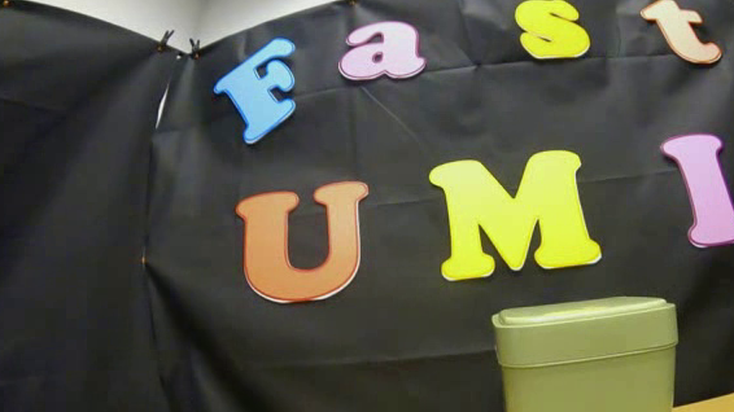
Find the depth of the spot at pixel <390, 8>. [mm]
1105

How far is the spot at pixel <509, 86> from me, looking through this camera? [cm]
93.2

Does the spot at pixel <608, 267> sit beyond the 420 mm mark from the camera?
yes

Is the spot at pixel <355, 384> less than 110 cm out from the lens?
yes

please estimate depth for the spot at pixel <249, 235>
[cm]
89.9

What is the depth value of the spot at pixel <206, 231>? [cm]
92.1

